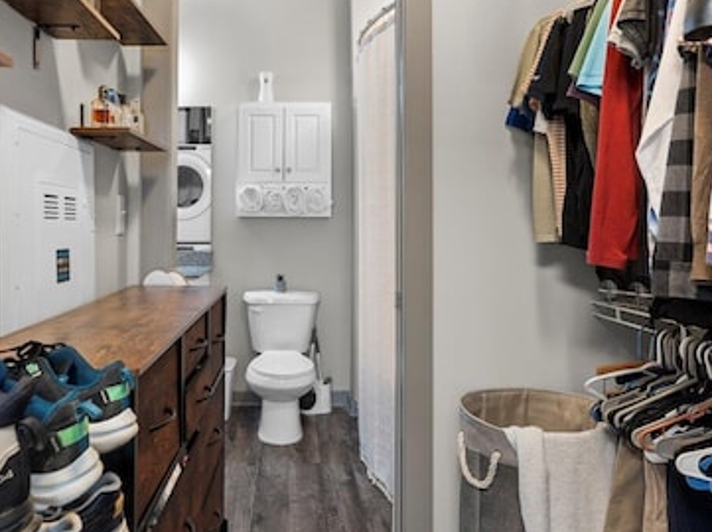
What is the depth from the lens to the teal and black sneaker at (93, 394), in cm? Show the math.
Edge pixels: (53, 344), (124, 446)
Physical size across the line of sight ≈ 16.1 cm
Apparent size = sqrt((124 - 53)^2 + (446 - 344)^2) = 124 px
Focal length ≈ 590 px
Depth = focal length * physical size / apparent size = 590 * 16.1 / 124 = 76.6 cm
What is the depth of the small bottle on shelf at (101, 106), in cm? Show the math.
Edge pixels: (100, 84), (105, 126)
Physical size across the line of sight ≈ 11.3 cm
Apparent size = sqrt((105 - 100)^2 + (126 - 84)^2) = 42 px
Depth = focal length * physical size / apparent size = 590 * 11.3 / 42 = 158.7 cm
